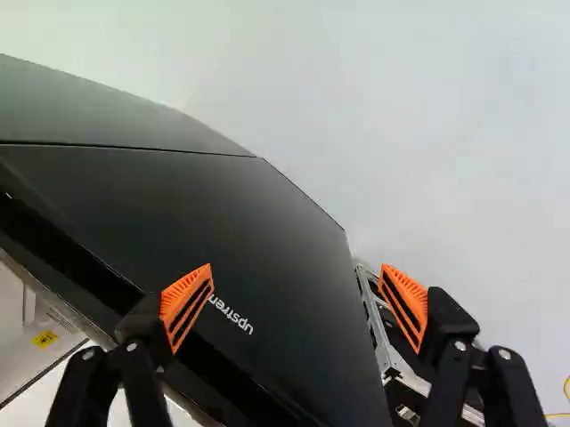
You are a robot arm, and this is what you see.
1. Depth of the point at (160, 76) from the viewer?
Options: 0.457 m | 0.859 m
0.859 m
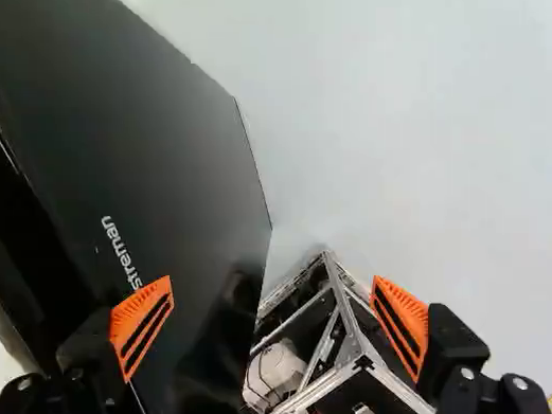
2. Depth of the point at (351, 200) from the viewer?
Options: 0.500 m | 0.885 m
0.885 m
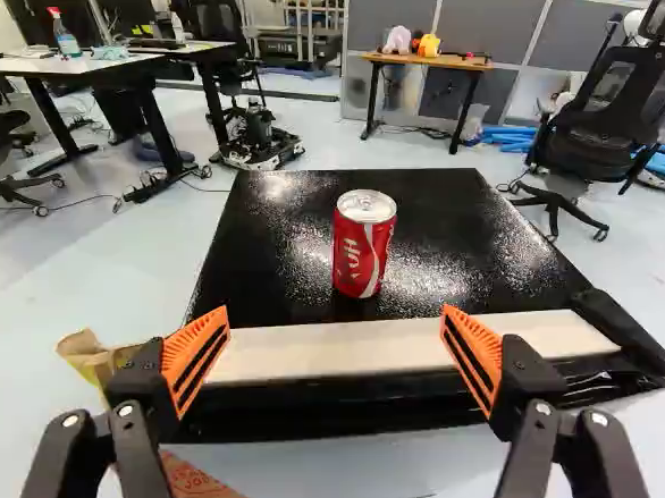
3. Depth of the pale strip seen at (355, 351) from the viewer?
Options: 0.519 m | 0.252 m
0.252 m
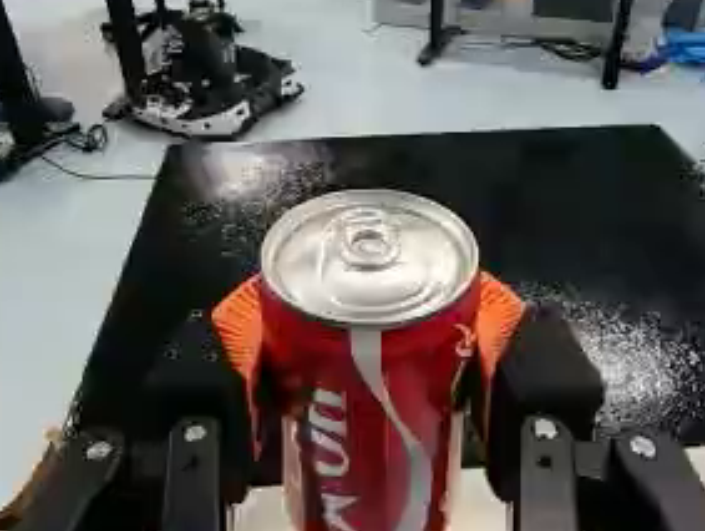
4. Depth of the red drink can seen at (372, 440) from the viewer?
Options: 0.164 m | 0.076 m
0.164 m
